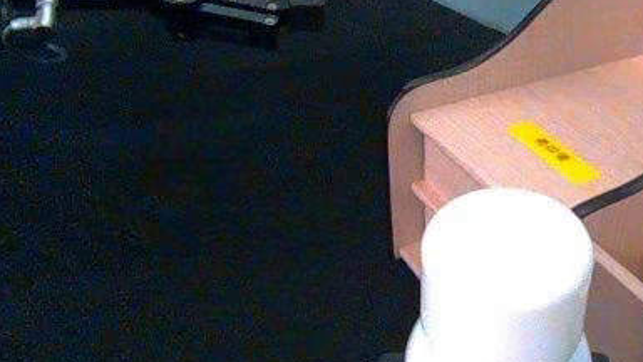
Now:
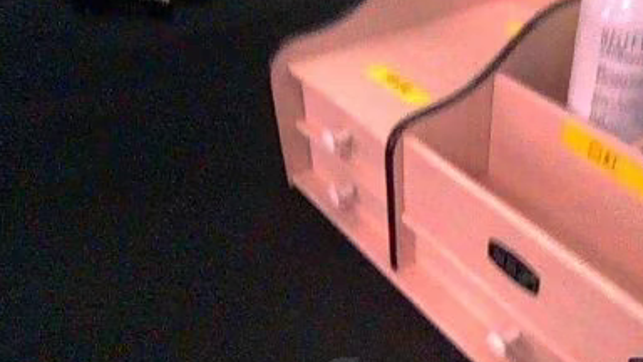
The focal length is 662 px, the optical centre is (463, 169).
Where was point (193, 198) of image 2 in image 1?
[279, 263]
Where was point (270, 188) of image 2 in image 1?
[368, 256]
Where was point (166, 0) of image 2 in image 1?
[271, 23]
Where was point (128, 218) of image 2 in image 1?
[201, 282]
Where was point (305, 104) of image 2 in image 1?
[426, 164]
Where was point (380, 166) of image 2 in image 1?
hidden
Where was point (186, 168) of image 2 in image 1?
[275, 222]
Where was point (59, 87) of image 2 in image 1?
[146, 111]
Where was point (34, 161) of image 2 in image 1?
[107, 198]
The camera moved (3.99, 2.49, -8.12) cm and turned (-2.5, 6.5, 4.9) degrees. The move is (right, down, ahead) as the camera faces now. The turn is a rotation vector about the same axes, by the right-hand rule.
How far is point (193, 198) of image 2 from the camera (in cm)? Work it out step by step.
Same point in image 1: (279, 263)
Lens distortion: small
Without the rotation = (279, 263) rotated by (2.5, -6.5, -4.9) degrees = (204, 256)
Shift in y = 256 − 198 = 58 px
Pixels from centre = 256 − 169 = 87 px
Depth = (focal length × move down − pixels from centre × move ahead) ÷ shift = (662 × 2.49 − 87 × (-8.12)) ÷ 58 = (1648.38 − (-706.44)) ÷ 58 = 2354.82 ÷ 58 = 40.6 cm
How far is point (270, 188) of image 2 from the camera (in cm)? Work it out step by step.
Same point in image 1: (368, 256)
Lens distortion: small
Without the rotation = (368, 256) rotated by (2.5, -6.5, -4.9) degrees = (297, 240)
Shift in y = 240 − 188 = 52 px
Pixels from centre = 240 − 169 = 71 px
Depth = (focal length × move down − pixels from centre × move ahead) ÷ shift = (662 × 2.49 − 71 × (-8.12)) ÷ 52 = (1648.38 − (-576.52)) ÷ 52 = 2224.9 ÷ 52 = 42.8 cm
